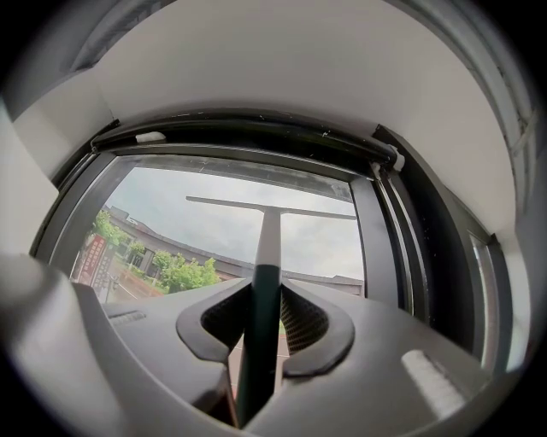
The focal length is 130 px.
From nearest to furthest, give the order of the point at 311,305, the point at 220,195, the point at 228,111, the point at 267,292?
the point at 311,305
the point at 267,292
the point at 228,111
the point at 220,195

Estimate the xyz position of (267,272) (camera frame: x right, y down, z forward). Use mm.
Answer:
(-2, 45, 96)

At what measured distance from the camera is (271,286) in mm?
89

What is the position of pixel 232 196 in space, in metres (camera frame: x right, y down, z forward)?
(-0.070, -0.034, 0.231)

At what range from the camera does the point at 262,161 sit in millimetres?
265

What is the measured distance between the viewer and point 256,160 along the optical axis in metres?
0.265

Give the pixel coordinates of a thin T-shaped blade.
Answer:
(269,207)

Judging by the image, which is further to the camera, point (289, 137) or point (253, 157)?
point (253, 157)

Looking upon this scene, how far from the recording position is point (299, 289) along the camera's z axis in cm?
7.9

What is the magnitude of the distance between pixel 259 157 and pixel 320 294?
259mm

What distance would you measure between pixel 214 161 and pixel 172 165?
0.399 feet

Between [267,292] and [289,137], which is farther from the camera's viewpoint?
[289,137]

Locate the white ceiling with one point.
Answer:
(255, 77)

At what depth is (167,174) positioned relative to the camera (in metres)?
0.260

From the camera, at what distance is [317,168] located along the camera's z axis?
0.252 metres

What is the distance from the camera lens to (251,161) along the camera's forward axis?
0.270 meters

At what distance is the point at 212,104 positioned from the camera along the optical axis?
0.819 ft

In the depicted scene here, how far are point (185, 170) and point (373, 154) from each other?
378 mm

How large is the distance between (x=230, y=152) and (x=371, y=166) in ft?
0.892

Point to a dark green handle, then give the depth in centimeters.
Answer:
(260,332), 6.7 centimeters

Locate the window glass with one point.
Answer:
[206, 227]
